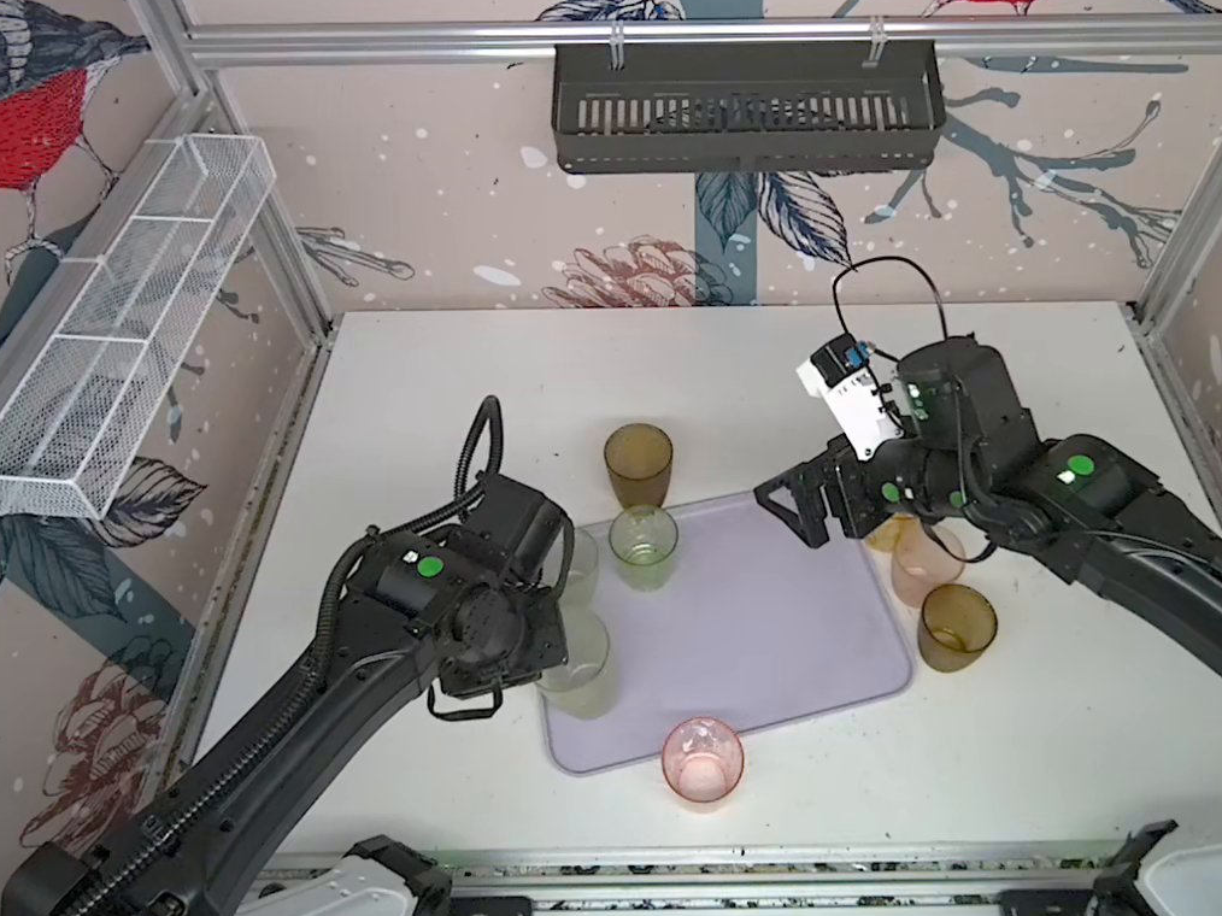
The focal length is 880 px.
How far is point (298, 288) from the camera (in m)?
1.191
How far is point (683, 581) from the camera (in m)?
0.967
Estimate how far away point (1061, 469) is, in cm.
54.4
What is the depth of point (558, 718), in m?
0.856
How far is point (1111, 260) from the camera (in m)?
1.204
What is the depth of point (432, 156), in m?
1.076
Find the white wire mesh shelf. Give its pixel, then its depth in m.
(66, 434), 0.715 m
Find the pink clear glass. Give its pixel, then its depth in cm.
(703, 763), 83.8 cm
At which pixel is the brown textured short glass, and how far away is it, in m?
(956, 624), 0.899 m
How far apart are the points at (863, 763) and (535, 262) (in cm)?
75.2
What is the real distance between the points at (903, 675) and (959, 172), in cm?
61.6
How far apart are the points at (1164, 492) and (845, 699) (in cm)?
44.7
